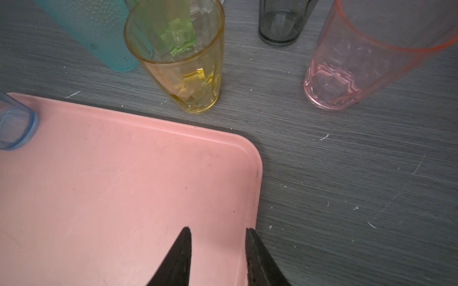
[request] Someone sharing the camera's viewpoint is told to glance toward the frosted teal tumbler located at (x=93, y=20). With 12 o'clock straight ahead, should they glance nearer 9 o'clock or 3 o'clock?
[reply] 9 o'clock
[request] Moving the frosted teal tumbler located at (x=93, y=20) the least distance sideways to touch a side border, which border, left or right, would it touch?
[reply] Left
